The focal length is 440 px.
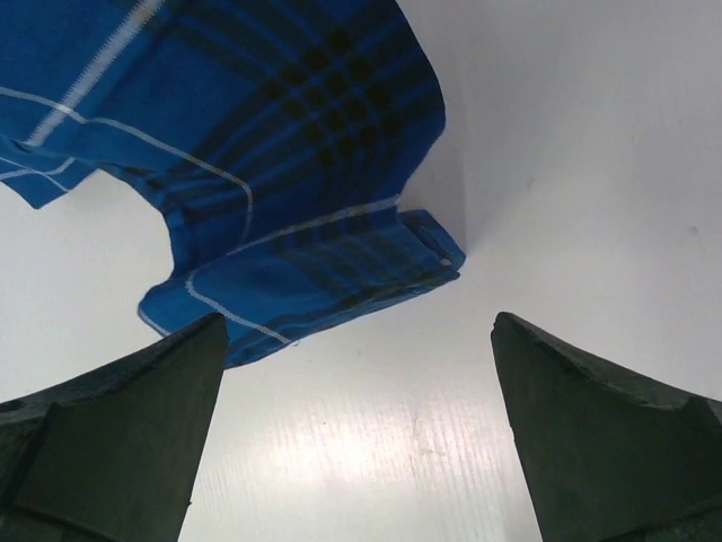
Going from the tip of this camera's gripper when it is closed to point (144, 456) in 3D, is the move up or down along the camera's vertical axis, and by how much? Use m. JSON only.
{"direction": "down", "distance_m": 0.022}

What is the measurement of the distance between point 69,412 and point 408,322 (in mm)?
178

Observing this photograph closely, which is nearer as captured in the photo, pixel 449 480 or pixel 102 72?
pixel 102 72

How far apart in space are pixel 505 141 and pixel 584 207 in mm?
48

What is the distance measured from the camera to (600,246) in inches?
7.98

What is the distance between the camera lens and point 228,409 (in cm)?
27.4

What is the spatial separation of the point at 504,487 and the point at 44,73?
255 millimetres

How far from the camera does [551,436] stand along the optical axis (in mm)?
104

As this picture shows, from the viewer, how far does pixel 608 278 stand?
203 mm

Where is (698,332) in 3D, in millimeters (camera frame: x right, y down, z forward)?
(148, 27, 193)

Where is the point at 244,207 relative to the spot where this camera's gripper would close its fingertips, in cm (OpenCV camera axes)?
(-5.0, -4.5, 4.2)

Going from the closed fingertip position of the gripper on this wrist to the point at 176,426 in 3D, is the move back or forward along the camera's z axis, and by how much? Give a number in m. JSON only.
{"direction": "back", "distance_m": 0.043}

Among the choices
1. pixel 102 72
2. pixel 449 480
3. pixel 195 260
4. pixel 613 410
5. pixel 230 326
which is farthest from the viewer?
pixel 449 480

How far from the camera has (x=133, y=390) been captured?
0.286 ft

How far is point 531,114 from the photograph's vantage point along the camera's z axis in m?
0.21

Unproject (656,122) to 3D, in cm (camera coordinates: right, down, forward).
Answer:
(12.8, -6.5, 19.2)

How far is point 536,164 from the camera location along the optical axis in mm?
208

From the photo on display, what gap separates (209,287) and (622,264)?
0.18 meters

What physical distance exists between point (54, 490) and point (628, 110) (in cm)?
23.4

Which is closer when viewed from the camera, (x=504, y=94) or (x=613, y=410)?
(x=613, y=410)

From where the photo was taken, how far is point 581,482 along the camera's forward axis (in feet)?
0.30

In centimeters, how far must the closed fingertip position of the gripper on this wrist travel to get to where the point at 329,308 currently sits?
2.4

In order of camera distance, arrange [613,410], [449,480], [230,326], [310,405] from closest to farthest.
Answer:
[613,410] → [230,326] → [449,480] → [310,405]

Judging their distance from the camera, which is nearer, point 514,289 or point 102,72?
point 102,72

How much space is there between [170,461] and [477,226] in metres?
0.17

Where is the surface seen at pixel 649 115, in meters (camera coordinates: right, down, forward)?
(0.126, -0.068, 0.192)

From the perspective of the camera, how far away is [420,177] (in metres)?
0.23
